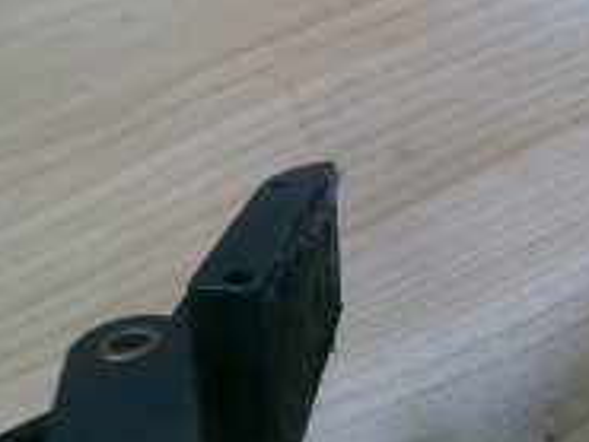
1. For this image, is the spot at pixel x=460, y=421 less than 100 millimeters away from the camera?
No.
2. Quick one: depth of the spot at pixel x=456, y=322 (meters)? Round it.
~0.15 meters.
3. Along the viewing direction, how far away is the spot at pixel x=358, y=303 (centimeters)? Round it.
~16 centimeters.
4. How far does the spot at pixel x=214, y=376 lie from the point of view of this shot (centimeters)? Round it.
~8 centimeters.
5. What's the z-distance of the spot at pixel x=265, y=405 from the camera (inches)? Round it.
~3 inches.
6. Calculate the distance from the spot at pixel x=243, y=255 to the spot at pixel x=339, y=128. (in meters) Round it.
~0.12 meters.
